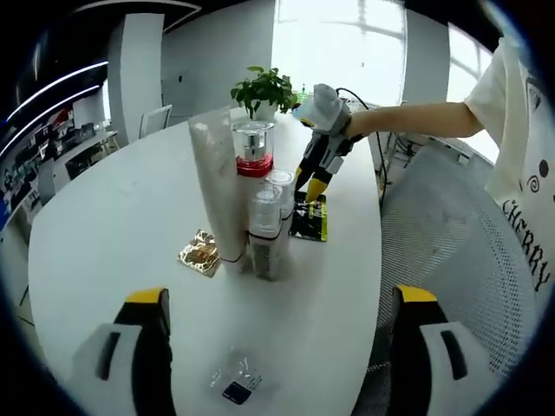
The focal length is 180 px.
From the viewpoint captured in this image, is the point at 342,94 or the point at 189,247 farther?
the point at 342,94

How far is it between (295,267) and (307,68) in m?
2.49

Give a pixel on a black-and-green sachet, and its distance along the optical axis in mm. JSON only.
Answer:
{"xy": [310, 218], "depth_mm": 308}

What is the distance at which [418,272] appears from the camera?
0.641 feet

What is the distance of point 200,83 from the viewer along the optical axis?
2.23m

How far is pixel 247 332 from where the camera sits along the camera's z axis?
159mm

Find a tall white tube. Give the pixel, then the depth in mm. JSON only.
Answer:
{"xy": [215, 186], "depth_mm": 134}

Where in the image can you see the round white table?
(104, 225)

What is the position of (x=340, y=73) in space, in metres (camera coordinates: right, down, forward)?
(0.741, -1.683, 1.761)

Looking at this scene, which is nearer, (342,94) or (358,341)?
(358,341)

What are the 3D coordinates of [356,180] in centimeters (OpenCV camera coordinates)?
(19.2, -6.7, 43.5)

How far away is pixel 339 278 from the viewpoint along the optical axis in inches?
8.58

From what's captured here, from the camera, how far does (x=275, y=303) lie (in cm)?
18.9

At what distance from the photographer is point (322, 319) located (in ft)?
0.57

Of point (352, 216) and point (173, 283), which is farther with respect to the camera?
point (352, 216)

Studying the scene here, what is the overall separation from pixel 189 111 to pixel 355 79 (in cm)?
265.3

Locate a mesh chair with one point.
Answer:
[451, 217]

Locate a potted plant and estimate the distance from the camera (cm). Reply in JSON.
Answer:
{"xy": [264, 91], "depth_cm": 83.2}

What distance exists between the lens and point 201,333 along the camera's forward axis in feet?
0.49

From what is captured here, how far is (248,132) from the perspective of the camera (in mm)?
160

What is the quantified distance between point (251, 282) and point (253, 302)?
27 millimetres

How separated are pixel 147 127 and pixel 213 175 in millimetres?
1218

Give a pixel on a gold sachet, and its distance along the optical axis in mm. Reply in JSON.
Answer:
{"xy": [201, 253], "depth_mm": 236}
